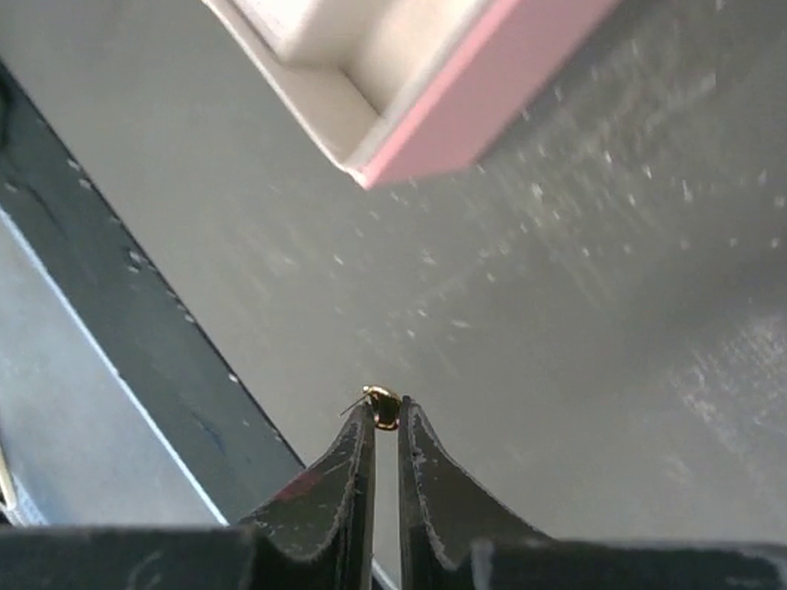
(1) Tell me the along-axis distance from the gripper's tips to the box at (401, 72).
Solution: 13.0 cm
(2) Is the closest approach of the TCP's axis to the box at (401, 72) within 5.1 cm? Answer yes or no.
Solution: yes
